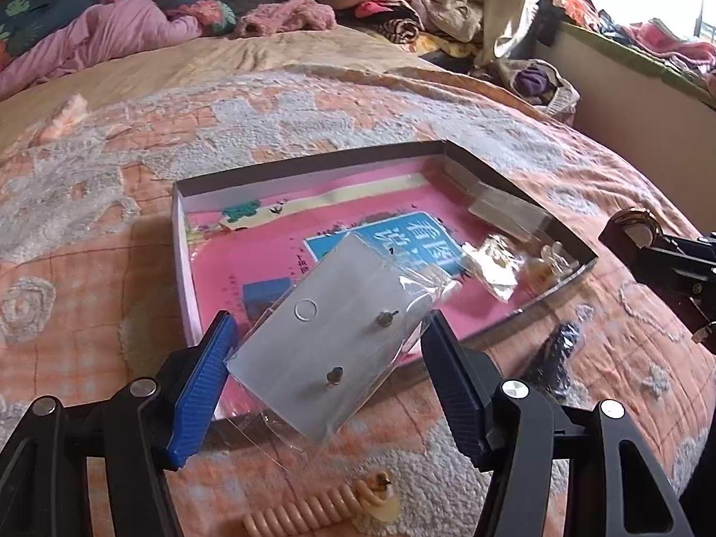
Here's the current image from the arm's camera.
Q: How broad is the white card at (325,326)?
A. 1.5 inches B. 0.8 inches
A: A
Q: How far is the white card at (325,326) from where the picture was taken?
A. 1.1 inches B. 2.2 inches C. 8.6 inches D. 4.4 inches
A: D
